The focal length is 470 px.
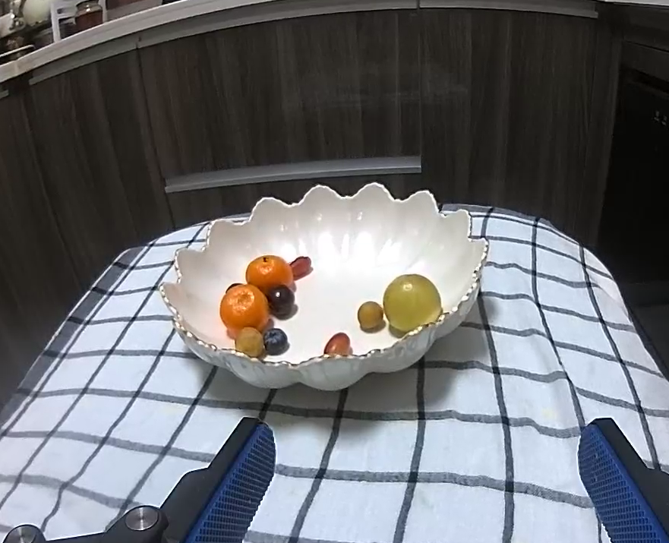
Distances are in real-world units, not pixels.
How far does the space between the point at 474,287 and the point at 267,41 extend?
0.738 m

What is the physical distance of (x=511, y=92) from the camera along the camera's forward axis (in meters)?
0.833

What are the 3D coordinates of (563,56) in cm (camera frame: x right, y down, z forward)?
(43.1, -43.5, 77.3)

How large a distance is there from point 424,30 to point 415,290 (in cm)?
64.8

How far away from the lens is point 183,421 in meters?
0.342

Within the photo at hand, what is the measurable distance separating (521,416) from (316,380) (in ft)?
0.467

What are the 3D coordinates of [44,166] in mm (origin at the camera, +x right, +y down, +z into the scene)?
(-771, -273, 1033)

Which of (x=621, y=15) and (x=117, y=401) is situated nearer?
(x=117, y=401)

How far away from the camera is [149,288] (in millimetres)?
513

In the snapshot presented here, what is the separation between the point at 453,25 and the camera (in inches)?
30.78

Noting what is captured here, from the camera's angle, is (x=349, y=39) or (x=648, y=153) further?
(x=349, y=39)

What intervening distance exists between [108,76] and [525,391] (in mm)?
1029

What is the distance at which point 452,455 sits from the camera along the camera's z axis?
0.281m

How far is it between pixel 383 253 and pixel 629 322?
0.839 feet

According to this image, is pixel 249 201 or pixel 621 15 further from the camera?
pixel 249 201

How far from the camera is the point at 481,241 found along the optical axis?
14.97 inches

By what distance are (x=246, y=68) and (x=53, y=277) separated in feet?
2.457

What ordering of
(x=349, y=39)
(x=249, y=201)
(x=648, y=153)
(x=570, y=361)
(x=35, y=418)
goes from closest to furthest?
1. (x=570, y=361)
2. (x=35, y=418)
3. (x=648, y=153)
4. (x=349, y=39)
5. (x=249, y=201)

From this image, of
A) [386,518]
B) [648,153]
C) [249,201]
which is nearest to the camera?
[386,518]

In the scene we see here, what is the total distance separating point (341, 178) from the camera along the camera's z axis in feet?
3.191

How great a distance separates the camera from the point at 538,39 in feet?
2.509

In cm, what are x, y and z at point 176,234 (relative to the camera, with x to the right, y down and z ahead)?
(-22.1, -5.2, 62.5)

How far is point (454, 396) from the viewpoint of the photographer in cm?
32.5
